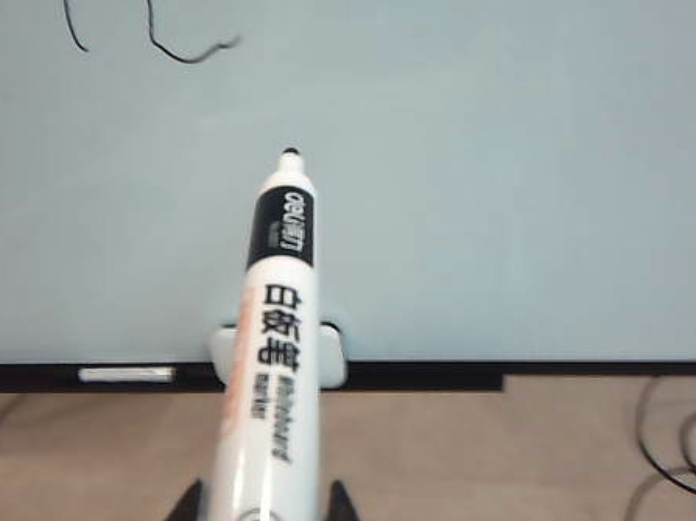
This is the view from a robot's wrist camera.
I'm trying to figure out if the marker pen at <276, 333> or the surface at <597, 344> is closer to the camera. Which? The marker pen at <276, 333>, by the look of it.
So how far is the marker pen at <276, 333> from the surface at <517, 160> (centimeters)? They're about 46.7 centimeters apart.
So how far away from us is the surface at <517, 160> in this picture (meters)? It's roughly 0.554 meters from the lens.
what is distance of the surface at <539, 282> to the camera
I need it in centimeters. Roughly 60.3 centimeters.
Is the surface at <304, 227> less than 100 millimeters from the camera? No
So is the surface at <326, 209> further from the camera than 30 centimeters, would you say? Yes
